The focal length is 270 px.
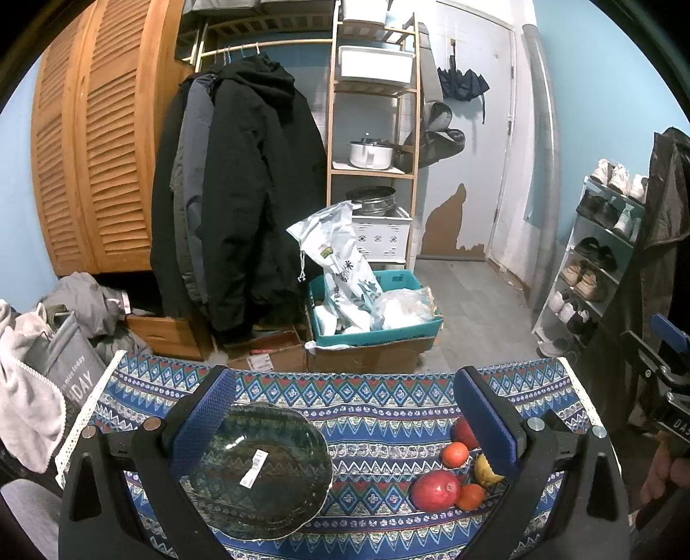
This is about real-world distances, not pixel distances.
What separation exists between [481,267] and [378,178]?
1210 millimetres

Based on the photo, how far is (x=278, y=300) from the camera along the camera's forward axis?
0.779 metres

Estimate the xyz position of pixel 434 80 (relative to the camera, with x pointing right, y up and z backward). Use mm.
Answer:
(331, 759, -687)

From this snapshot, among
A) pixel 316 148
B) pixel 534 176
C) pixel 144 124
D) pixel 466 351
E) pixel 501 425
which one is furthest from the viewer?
pixel 534 176

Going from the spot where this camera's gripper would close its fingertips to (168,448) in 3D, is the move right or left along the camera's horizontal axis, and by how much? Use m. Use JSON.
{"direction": "left", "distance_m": 0.051}

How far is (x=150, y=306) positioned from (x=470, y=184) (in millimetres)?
1984

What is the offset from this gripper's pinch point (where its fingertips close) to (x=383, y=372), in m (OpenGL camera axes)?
(0.123, -0.213, -0.638)

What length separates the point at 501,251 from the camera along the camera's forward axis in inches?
68.62

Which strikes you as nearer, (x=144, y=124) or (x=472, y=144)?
(x=144, y=124)

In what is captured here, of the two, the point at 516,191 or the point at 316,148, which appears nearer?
the point at 316,148

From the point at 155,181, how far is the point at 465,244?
6.340 ft

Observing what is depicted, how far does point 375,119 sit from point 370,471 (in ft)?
3.849

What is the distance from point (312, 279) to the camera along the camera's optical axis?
31.57 inches

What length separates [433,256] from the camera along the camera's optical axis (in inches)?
73.74

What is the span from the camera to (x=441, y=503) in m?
0.261

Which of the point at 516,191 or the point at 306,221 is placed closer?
the point at 306,221

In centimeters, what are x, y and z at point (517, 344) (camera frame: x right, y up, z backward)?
(88.9, -27.7, -111.7)

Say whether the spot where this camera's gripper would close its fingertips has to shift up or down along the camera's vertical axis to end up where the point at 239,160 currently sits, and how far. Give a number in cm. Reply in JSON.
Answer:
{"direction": "up", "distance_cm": 34.8}

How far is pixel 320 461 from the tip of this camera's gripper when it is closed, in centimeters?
30.6

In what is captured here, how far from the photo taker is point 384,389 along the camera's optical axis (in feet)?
1.575

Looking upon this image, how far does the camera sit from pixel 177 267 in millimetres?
635

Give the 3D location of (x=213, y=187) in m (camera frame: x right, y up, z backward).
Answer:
(-0.306, 0.243, -0.538)

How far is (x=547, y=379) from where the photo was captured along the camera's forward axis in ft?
1.555

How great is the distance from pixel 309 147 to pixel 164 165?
46.3 cm

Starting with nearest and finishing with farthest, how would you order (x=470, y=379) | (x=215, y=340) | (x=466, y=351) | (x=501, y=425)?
1. (x=501, y=425)
2. (x=470, y=379)
3. (x=215, y=340)
4. (x=466, y=351)

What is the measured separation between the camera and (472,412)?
3.37 inches

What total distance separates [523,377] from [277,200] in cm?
74.5
